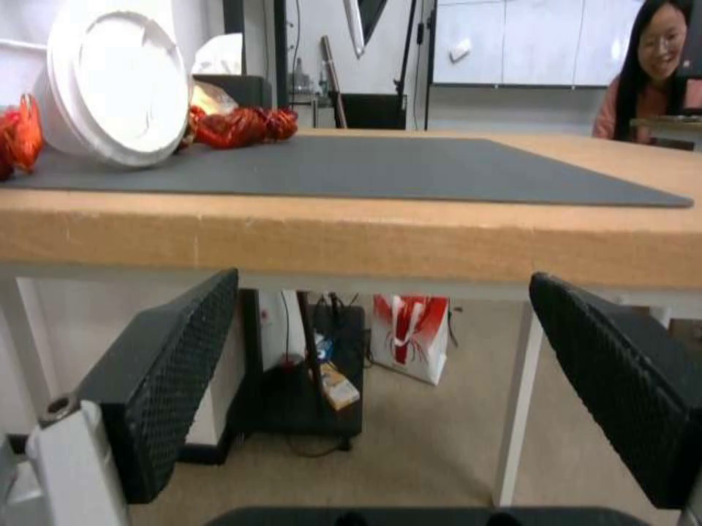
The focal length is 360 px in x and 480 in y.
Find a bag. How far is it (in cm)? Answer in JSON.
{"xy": [410, 324], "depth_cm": 132.0}
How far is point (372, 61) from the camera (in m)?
2.605
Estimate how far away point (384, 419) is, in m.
1.204
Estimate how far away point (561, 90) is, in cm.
263.5
